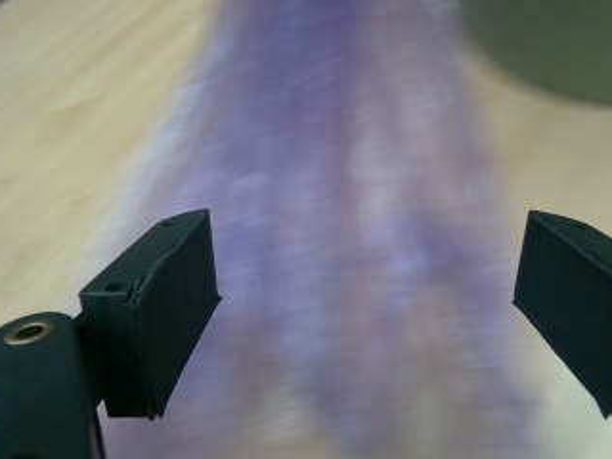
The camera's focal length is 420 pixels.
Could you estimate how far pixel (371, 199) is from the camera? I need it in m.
Around 0.190 m
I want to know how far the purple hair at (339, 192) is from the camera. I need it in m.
Around 0.196 m
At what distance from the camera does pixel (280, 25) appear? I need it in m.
Around 0.264 m
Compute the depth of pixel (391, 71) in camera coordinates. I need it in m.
Around 0.224 m
